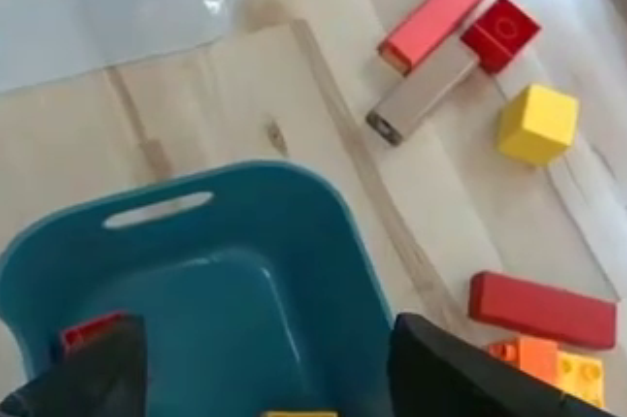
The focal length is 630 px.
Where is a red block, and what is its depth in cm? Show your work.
Pixel: (542, 311)
Endpoints: (470, 293), (615, 329)
Size in the image = sqrt((615 - 470)**2 + (329 - 293)**2) = 149 px
Actual size ~ 7.8 cm
Depth = focal length * actual size / size in the image = 630 * 7.8 / 149 = 33.0 cm
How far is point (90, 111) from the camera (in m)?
0.344
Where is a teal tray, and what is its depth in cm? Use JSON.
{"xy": [218, 253], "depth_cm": 32.2}
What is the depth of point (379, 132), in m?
0.360
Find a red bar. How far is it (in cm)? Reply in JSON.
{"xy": [439, 14], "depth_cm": 37.3}
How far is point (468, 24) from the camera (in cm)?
38.7
